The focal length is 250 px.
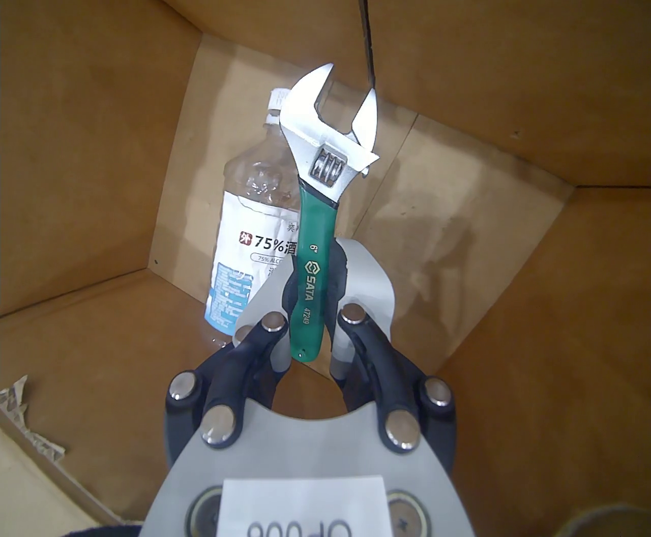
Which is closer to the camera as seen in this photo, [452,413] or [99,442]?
[452,413]

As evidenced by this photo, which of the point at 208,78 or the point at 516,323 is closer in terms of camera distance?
the point at 516,323

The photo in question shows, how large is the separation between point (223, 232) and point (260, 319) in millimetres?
79

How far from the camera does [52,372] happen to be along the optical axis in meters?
0.13

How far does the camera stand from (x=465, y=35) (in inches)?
2.85

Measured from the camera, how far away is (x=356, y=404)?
7.8cm

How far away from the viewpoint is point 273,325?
82 millimetres

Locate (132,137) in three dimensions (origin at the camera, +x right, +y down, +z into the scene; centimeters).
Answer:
(-13.3, -8.8, 17.2)

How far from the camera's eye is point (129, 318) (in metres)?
0.19

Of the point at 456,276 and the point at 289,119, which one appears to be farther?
the point at 456,276

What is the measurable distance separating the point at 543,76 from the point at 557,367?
0.12 meters

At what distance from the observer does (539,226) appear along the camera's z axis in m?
0.15

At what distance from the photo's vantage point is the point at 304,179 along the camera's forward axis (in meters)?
0.10

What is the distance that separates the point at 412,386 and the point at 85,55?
0.22 m

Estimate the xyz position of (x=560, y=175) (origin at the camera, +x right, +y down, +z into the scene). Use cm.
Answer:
(14.6, -5.0, 13.4)

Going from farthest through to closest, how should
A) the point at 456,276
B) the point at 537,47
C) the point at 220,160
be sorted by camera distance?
the point at 220,160, the point at 456,276, the point at 537,47

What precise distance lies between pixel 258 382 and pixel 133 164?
0.650 feet

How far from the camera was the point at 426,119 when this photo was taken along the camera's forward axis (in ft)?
0.50

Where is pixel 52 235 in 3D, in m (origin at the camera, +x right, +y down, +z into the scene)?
(-0.174, -0.015, 0.152)

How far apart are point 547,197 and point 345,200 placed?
13.1 centimetres

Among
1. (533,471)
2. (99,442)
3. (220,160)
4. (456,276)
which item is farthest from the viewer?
(220,160)

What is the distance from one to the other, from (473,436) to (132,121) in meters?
0.29

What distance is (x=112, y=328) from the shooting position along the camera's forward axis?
17.8cm
